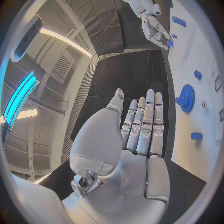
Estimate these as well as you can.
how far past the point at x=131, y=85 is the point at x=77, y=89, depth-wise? The point at x=77, y=89 is more remote from the camera than the point at x=131, y=85 by 0.61 m.
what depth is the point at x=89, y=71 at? The picture puts the point at x=89, y=71 at a depth of 1.39 m.
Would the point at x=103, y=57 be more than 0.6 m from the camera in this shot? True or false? True
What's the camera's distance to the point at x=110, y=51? Judging by eye, the point at x=110, y=51 is 1.07 m from the camera.
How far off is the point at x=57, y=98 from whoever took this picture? The camera depth at the point at x=57, y=98 is 1.50 m.
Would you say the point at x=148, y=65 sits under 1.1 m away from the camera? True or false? True
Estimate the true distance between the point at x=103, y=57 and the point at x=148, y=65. As the crow flies, the point at x=103, y=57 to the point at x=148, y=65 is 0.98 m.
